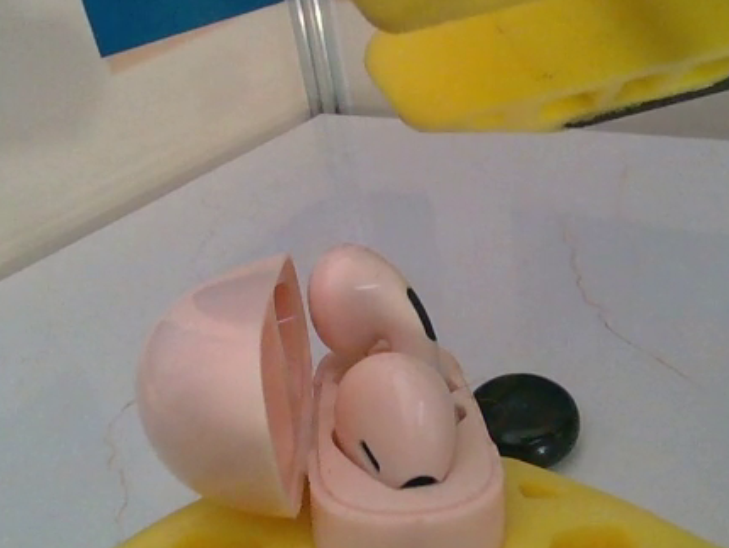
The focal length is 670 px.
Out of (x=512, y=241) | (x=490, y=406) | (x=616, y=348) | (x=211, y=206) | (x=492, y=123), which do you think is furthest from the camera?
(x=211, y=206)

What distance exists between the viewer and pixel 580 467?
0.274m

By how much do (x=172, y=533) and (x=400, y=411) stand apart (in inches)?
1.10

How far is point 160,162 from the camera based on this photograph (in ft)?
2.168

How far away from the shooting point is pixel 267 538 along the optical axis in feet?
0.233

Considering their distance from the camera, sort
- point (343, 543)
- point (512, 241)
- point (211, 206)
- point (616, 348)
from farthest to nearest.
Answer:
point (211, 206)
point (512, 241)
point (616, 348)
point (343, 543)

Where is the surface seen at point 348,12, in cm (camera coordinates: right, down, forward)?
(-1.8, -30.3, 76.3)

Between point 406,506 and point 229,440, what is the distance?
0.018m

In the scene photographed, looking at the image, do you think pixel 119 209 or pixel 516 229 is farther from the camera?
pixel 119 209

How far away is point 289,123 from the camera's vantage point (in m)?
0.797

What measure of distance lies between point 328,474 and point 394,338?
0.019 meters

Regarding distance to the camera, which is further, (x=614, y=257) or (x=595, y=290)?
(x=614, y=257)

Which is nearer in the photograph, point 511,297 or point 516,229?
point 511,297

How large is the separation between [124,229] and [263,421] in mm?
548

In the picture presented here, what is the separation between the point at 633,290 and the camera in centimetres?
37.6

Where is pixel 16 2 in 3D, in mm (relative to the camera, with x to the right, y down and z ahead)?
(-277, -216, 533)

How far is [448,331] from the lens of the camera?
0.373 metres

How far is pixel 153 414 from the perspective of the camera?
0.220 ft

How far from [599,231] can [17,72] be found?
1.537ft

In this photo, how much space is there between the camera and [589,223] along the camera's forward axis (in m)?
0.453

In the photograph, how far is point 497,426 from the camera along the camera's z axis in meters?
0.277

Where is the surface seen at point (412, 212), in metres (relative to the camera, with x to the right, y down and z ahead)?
(0.038, -0.047, 0.513)

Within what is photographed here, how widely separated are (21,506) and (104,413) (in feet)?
0.202
